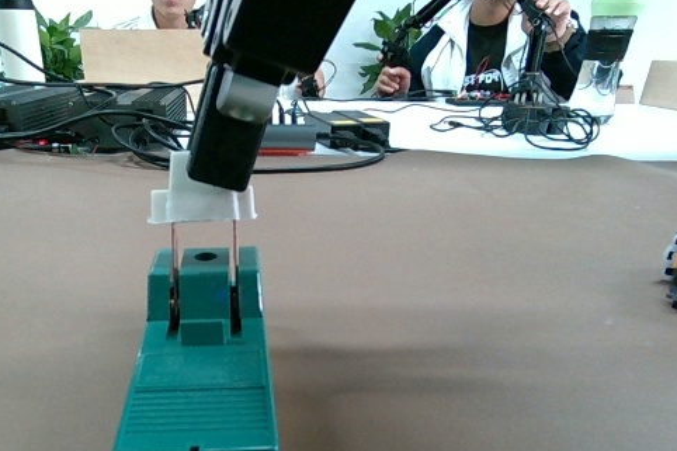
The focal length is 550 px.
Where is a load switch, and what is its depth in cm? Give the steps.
Pixel: (197, 402)
Edges: (126, 393), (272, 387)
Apparent size = √((272 − 126)² + (393 − 387)²) = 146 px
True size ≈ 4.3 cm
Depth = focal length × true size / apparent size = 550 × 4.3 / 146 = 16.2 cm
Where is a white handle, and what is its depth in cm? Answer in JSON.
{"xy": [202, 205], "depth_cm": 19.9}
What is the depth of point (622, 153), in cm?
66.4
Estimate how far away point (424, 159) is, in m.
0.61
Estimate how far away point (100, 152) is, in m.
0.64
